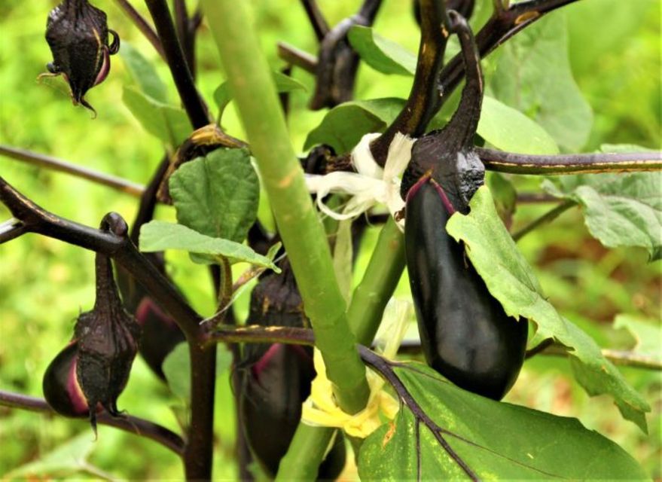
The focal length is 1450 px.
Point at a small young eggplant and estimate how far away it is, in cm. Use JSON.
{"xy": [444, 260], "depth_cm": 60.3}
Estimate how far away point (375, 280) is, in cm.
67.9
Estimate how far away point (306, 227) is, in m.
0.542
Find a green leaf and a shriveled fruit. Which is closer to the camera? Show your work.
Green leaf: pixel (534, 303), depth ≈ 59.7 cm
Shriveled fruit: pixel (94, 355), depth ≈ 66.6 cm
Depths: 59.7 < 66.6
Closer to the camera: green leaf
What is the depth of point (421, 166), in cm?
61.1
